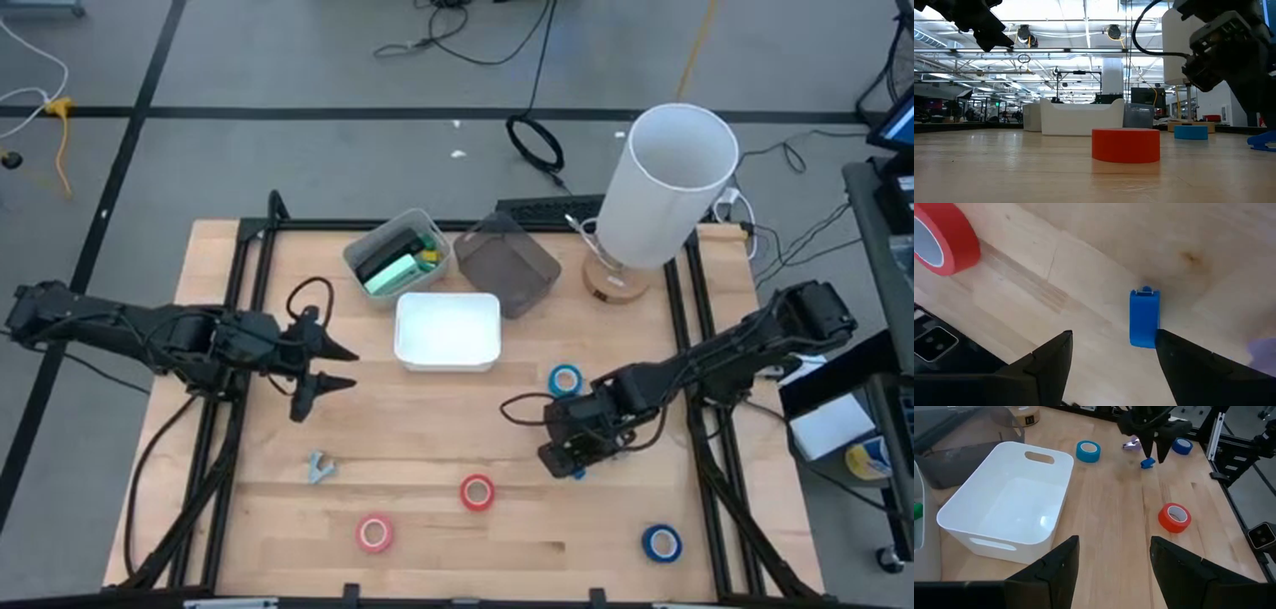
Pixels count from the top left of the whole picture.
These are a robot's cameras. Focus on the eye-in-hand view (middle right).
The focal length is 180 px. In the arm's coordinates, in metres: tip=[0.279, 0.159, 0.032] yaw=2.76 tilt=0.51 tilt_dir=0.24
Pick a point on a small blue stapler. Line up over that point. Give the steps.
Small blue stapler: pixel (1144, 317)
Spot straight below the gripper: (1128, 305)
Offset right in the picture ≈ 0.014 m
Offset up in the picture ≈ 0.008 m, after correcting for the viewing angle (in raw pixels, the point is below the landing spot)
Picture right, in the arm's axes = (cos(yaw), sin(yaw)) = (cos(2.76), sin(2.76)) = (-0.928, 0.372)
Picture up, in the arm's axes = (-sin(yaw), cos(yaw)) = (-0.372, -0.928)
Move = offset right × picture right + offset up × picture up = 0.014 × (-0.928, 0.372) + 0.008 × (-0.372, -0.928) = (-0.016, -0.002) m
Target = tip + move = (0.279, 0.159) + (-0.016, -0.002) = (0.263, 0.157) m
Length of the move = √((-0.016)² + (-0.002)²) = 0.016 m
Lined up before the move (within 0.02 m)? 0.016 < 0.02, so yes
